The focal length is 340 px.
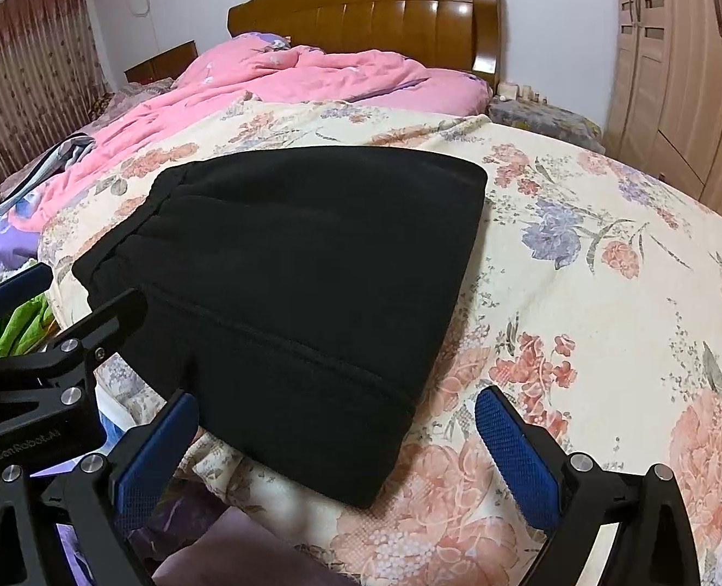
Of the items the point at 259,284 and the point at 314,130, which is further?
the point at 314,130

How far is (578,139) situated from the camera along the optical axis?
1.100m

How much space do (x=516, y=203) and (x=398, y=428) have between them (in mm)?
284

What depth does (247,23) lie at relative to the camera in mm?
1624

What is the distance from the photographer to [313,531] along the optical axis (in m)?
0.151

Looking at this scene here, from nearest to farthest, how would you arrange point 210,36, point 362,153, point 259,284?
point 259,284, point 362,153, point 210,36

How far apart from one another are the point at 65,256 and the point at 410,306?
0.473 metres

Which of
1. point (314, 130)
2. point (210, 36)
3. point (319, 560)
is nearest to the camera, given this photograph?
point (319, 560)

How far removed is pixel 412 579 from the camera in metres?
0.129

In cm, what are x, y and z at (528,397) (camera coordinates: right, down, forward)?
(11.0, 6.7, 19.2)

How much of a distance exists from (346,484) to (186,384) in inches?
4.06

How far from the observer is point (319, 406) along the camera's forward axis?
0.508 ft

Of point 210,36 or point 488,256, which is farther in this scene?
point 210,36

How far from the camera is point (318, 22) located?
145.9cm

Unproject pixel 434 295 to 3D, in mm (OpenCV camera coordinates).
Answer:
(43, 2, 193)

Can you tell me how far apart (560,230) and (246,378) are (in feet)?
1.025

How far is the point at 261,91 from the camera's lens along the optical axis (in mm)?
934

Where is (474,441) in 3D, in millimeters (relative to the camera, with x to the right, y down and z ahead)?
(69, 88, 179)

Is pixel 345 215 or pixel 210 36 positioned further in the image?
pixel 210 36

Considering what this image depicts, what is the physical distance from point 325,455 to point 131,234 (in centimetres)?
24.9

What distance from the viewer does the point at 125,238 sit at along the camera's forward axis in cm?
23.8

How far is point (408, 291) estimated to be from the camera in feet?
0.648

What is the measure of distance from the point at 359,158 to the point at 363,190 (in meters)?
0.042
